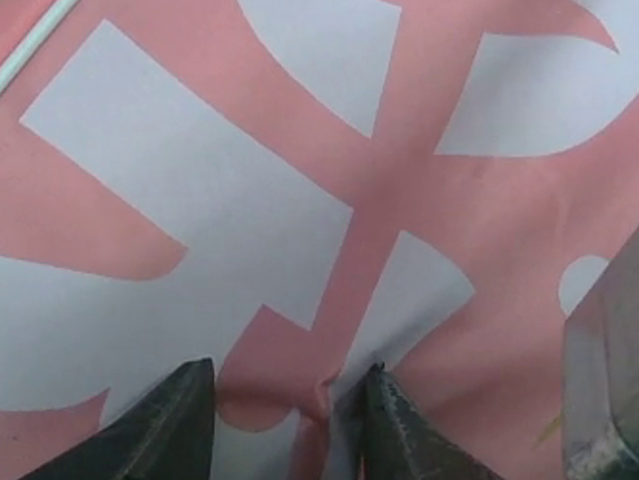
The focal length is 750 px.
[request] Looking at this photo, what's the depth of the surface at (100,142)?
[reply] 15.2 centimetres
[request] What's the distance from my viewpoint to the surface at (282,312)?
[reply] 16.2 centimetres
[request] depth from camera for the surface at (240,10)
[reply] 16.1 centimetres
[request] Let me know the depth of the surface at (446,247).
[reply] 17.0 centimetres
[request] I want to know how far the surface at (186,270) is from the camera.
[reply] 15.7 centimetres
